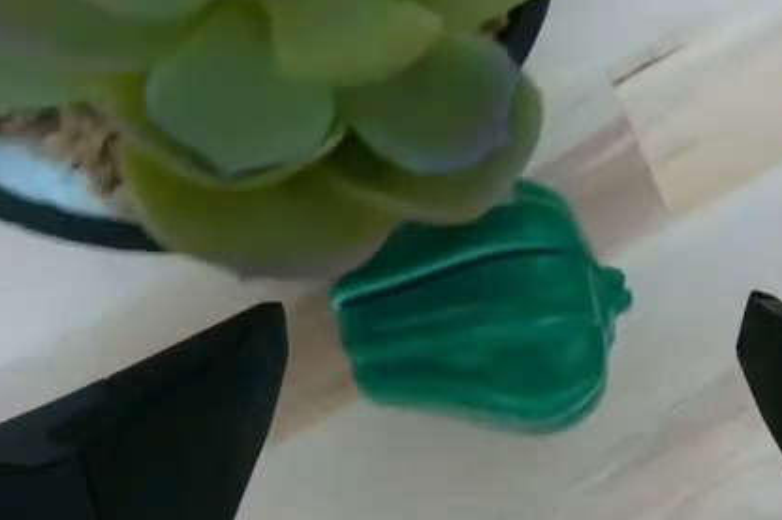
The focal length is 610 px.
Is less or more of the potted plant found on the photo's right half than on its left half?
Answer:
less
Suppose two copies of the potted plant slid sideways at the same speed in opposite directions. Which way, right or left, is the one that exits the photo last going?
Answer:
right
